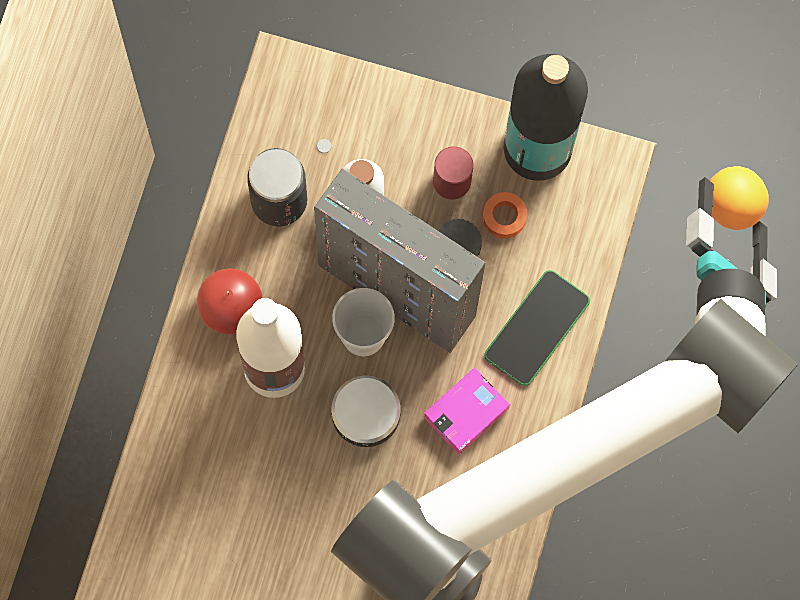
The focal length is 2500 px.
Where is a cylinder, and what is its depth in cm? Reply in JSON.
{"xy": [453, 172], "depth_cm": 311.1}
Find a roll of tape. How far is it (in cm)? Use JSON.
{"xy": [510, 202], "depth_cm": 315.9}
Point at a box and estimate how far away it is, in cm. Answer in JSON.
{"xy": [398, 259], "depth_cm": 288.0}
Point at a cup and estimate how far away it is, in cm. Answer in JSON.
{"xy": [363, 320], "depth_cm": 313.4}
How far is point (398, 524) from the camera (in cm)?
253.2
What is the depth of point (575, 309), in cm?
313.6
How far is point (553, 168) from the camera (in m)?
3.14
